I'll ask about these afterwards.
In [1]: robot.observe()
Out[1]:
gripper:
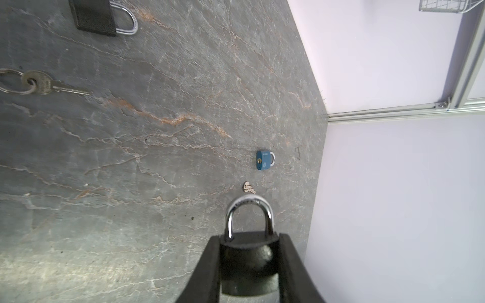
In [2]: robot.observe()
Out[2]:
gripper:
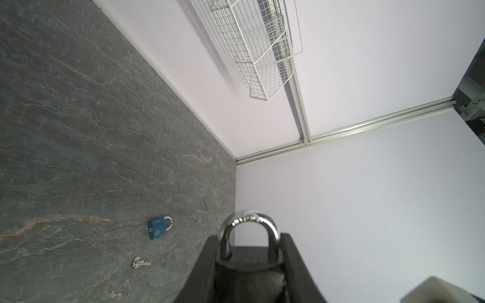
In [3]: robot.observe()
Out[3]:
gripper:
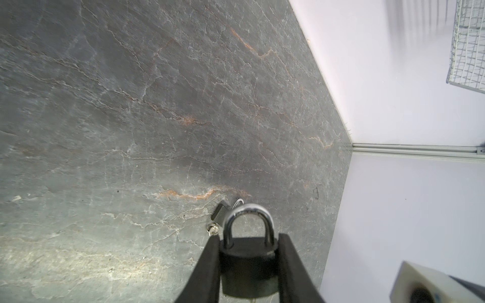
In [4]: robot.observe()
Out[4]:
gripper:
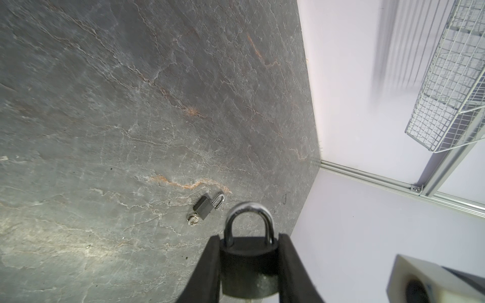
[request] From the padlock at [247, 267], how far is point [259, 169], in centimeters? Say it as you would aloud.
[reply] thirty-six centimetres
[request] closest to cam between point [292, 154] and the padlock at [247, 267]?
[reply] the padlock at [247, 267]
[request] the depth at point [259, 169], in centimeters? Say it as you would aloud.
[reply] forty-three centimetres
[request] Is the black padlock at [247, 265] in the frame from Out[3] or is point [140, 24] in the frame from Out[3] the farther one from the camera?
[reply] point [140, 24] in the frame from Out[3]
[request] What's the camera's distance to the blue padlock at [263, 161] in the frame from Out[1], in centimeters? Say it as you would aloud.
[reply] thirty-six centimetres
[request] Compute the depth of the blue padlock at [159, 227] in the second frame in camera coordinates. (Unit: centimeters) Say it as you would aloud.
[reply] thirty-nine centimetres
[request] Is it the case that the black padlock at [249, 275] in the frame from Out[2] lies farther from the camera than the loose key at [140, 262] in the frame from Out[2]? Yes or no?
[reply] no
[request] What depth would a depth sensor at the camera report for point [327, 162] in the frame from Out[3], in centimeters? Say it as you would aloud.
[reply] fifty-nine centimetres
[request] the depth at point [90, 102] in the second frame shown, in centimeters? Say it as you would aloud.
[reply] thirty-four centimetres
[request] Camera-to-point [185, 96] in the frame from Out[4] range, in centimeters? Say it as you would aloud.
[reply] twenty-four centimetres
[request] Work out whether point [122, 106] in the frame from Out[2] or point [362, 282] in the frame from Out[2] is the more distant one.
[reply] point [362, 282] in the frame from Out[2]
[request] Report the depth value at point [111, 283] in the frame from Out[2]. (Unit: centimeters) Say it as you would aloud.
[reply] thirty centimetres
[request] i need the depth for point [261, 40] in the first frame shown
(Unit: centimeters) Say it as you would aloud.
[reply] thirty-seven centimetres
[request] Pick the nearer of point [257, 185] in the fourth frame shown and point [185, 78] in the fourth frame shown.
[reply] point [185, 78] in the fourth frame shown
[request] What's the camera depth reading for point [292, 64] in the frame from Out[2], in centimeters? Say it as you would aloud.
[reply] fifty-three centimetres
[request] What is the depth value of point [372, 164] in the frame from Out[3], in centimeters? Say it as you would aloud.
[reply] seventy-two centimetres
